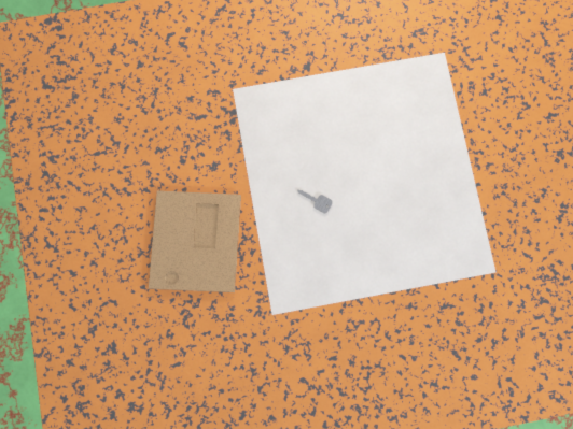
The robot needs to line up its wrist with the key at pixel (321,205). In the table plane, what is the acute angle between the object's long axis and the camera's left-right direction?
30°

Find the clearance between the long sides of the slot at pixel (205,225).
3.3 centimeters

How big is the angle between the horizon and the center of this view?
79°

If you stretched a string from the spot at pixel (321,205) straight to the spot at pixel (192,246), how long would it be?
20.3 centimeters

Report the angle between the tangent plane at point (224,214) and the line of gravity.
89°

